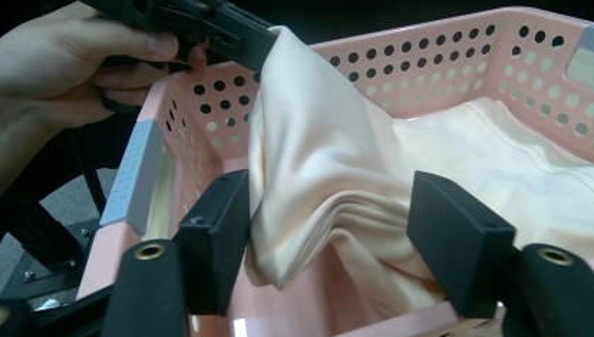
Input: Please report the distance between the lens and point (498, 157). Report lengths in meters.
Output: Point (498, 157) sits about 0.230 meters away.
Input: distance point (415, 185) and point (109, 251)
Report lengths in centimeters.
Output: I get 10.4 centimeters.
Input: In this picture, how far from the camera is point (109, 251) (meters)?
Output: 0.106 meters.
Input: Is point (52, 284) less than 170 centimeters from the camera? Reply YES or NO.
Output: YES
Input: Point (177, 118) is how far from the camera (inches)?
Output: Around 8.4 inches.
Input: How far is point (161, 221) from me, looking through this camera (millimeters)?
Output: Approximately 151 millimeters.
